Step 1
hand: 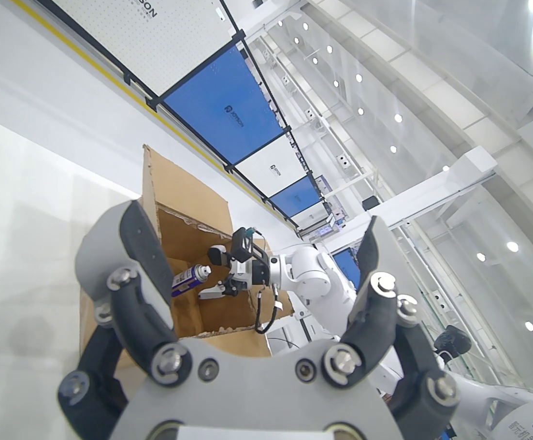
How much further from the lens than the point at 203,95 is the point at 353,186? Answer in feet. 14.4
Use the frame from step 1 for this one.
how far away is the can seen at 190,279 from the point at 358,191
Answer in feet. 22.5
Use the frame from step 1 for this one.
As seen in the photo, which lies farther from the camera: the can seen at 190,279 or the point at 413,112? point at 413,112
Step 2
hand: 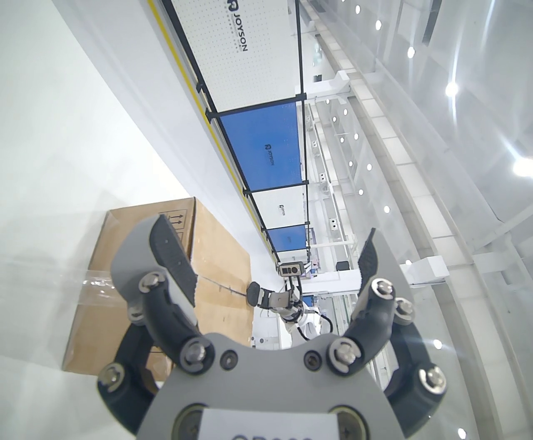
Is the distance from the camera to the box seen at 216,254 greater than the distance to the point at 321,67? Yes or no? No.
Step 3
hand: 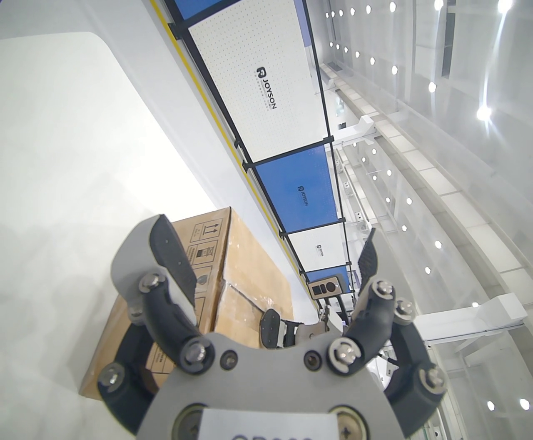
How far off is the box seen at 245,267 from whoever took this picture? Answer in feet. 1.0
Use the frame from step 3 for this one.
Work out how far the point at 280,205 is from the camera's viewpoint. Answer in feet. 10.0
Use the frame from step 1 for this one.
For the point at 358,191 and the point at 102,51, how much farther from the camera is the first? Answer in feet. 16.4
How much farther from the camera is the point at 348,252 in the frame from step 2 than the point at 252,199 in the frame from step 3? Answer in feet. 13.8
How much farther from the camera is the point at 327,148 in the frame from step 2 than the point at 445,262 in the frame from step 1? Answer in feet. 4.3
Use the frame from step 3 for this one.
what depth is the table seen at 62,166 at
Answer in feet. 0.8
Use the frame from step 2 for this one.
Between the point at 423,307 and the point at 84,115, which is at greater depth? point at 423,307
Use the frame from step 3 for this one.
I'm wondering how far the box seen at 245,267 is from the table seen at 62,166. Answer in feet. 0.9
